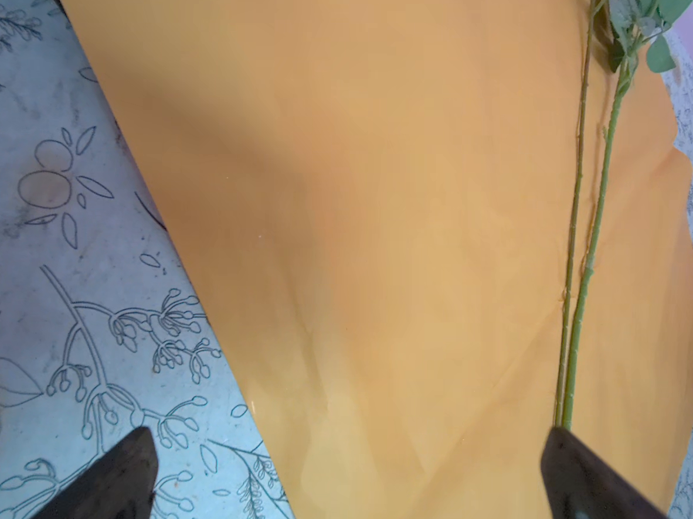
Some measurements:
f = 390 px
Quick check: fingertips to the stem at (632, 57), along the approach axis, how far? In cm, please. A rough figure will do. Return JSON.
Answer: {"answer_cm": 32}
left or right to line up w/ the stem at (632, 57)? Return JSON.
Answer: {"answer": "right"}
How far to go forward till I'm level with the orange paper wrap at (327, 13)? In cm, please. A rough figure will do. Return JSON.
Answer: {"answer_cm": 14}
